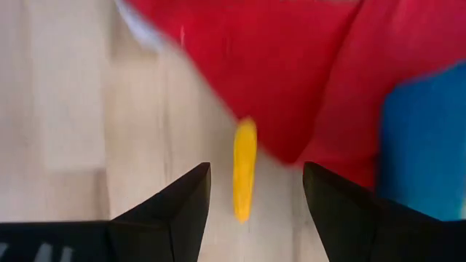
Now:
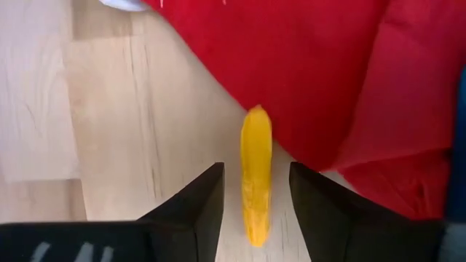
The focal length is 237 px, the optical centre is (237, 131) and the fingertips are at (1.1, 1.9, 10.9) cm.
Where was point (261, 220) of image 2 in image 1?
[245, 203]
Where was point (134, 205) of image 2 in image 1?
[148, 191]
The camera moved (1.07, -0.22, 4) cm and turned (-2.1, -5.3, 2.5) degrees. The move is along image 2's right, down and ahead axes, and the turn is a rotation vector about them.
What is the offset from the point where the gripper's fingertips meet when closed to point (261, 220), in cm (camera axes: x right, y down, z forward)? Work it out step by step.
In image 1: (245, 203)
Lens distortion: small
Without the rotation = (245, 203) rotated by (2.1, 5.3, -2.5) degrees = (270, 193)
Parallax in y = 193 − 220 = -27 px
Pixels from centre = 193 − 131 = 62 px
Depth = (focal length × move down − pixels from centre × move ahead) ÷ parallax = (237 × (-0.22) − 62 × 4) ÷ (-27) = (-52.14 − 248) ÷ (-27) = -300.14 ÷ (-27) = 11.1 cm
Right of the camera = (x − centre x) × depth ÷ focal length = (261 − 237) × 11.1 ÷ 237 = 1.1 cm
Down from the camera = (y − centre y) × depth ÷ focal length = (220 − 131) × 11.1 ÷ 237 = 4.2 cm
From the fingertips = (right, down, depth) − fingertips = (1.1, 4.2, 11.1) − (1.1, 1.9, 10.9) = (0.0, 2.3, 0.2) cm
Between the fingers? no
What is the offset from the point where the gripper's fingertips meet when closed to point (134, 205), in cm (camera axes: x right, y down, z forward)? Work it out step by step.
In image 1: (148, 191)
Lens distortion: small
Without the rotation = (148, 191) rotated by (2.1, 5.3, -2.5) degrees = (175, 183)
Parallax in x = 175 − 134 = 41 px
Pixels from centre = 175 − 237 = -62 px
Depth = (focal length × move right − pixels from centre × move ahead) ÷ parallax = (237 × 1.07 − (-62) × 4) ÷ 41 = (253.59 − (-248)) ÷ 41 = 501.59 ÷ 41 = 12.2 cm
Right of the camera = (x − centre x) × depth ÷ focal length = (134 − 237) × 12.2 ÷ 237 = -5.3 cm
Down from the camera = (y − centre y) × depth ÷ focal length = (205 − 131) × 12.2 ÷ 237 = 3.8 cm
From the fingertips = (right, down, depth) − fingertips = (-5.3, 3.8, 12.2) − (1.1, 1.9, 10.9) = (-6.4, 1.9, 1.3) cm
Between the fingers? no
